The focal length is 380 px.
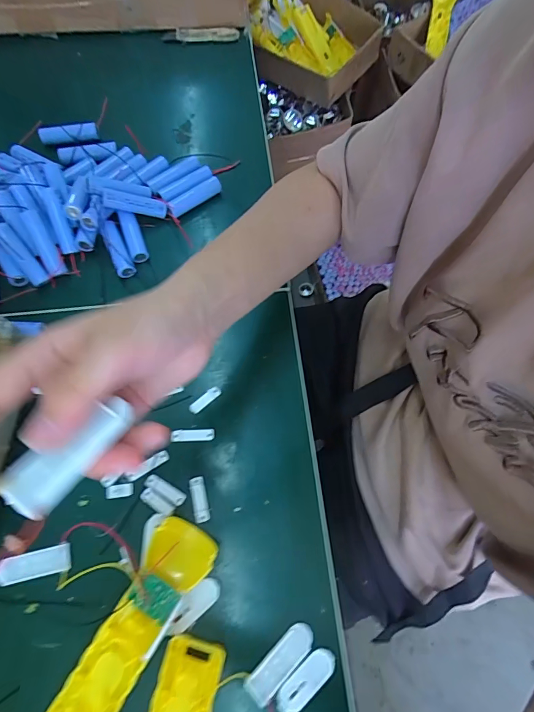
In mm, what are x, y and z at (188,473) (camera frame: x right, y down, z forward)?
(-70, 105, 345)

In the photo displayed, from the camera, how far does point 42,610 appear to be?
0.309 m

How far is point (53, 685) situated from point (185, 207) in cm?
44.4

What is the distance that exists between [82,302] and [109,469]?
0.911ft

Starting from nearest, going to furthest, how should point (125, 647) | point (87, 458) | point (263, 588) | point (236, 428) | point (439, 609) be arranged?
point (87, 458) → point (125, 647) → point (263, 588) → point (236, 428) → point (439, 609)

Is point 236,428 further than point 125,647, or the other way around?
point 236,428

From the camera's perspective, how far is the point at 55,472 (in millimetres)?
163

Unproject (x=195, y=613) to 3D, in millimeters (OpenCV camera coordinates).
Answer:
(-57, 206, 308)

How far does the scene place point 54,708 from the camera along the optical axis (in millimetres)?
280

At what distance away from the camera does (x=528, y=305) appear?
211 mm

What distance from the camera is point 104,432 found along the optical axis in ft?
0.567

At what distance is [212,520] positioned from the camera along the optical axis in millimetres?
334

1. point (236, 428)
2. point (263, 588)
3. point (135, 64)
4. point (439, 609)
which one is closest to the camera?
point (263, 588)

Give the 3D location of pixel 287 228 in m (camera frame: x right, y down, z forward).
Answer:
(0.016, -0.099, 0.297)

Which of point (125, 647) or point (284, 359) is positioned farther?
point (284, 359)

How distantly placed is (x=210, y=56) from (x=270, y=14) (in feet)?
1.337

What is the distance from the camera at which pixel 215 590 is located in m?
0.314

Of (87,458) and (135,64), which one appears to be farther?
(135,64)

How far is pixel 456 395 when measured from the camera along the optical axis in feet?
0.910

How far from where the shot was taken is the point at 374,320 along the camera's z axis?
45.9cm

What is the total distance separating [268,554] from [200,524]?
0.211 feet

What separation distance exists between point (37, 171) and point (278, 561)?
0.434m

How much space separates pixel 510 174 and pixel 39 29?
0.603 metres
